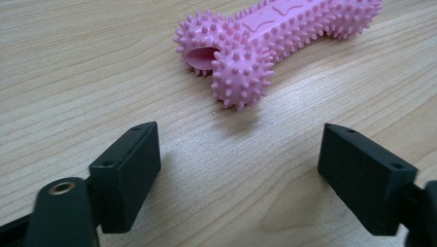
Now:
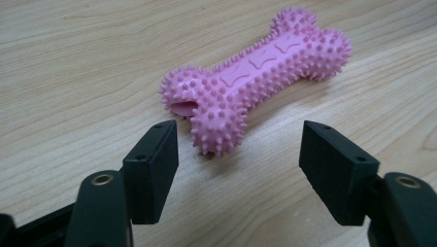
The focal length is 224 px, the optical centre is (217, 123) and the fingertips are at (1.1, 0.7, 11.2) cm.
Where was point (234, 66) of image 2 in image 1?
[257, 12]
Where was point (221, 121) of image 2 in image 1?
[246, 63]
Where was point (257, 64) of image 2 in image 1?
[282, 10]
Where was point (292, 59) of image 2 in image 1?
[319, 7]
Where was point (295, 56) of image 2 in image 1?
[322, 4]
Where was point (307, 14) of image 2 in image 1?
out of view
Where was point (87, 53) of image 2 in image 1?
[90, 12]
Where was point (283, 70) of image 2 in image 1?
[311, 18]
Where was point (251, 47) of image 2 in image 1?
out of view
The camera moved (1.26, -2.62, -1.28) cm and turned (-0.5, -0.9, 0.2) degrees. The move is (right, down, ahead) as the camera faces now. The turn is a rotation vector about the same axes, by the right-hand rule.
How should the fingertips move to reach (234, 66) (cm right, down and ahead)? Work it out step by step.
Same point in image 1: (257, 12)
Lens distortion: small
With the camera's turn undone = (257, 12) rotated by (0.5, 0.9, -0.2) degrees = (260, 9)
Disparity in y = 9 - 66 = -57 px
Pixels from centre = 9 - 123 = -114 px
Depth = (focal length * move down - pixels from centre * move ahead) / disparity = (224 * (-2.62) - (-114) * (-1.28)) / (-57) = (-586.88 - 145.92) / (-57) = -732.8 / (-57) = 12.9 cm
Right of the camera = (x - centre x) * depth / focal length = (234 - 217) * 12.9 / 224 = 1.0 cm
Down from the camera = (y - centre y) * depth / focal length = (66 - 123) * 12.9 / 224 = -3.3 cm
From the fingertips = (right, down, depth) - fingertips = (1.0, -3.3, 12.9) - (1.1, 0.7, 11.2) = (-0.1, -4.0, 1.7) cm
Between the fingers? no
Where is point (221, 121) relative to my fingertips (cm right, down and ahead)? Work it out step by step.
Same point in image 1: (246, 63)
Lens distortion: small
With the camera's turn undone = (246, 63) rotated by (0.5, 0.9, -0.2) degrees = (249, 61)
Disparity in y = 61 - 121 = -60 px
Pixels from centre = 61 - 123 = -62 px
Depth = (focal length * move down - pixels from centre * move ahead) / disparity = (224 * (-2.62) - (-62) * (-1.28)) / (-60) = (-586.88 - 79.36) / (-60) = -666.24 / (-60) = 11.1 cm
Right of the camera = (x - centre x) * depth / focal length = (221 - 217) * 11.1 / 224 = 0.2 cm
Down from the camera = (y - centre y) * depth / focal length = (121 - 123) * 11.1 / 224 = -0.1 cm
From the fingertips = (right, down, depth) - fingertips = (0.2, -0.1, 11.1) - (1.1, 0.7, 11.2) = (-0.9, -0.8, -0.1) cm
Between the fingers? yes
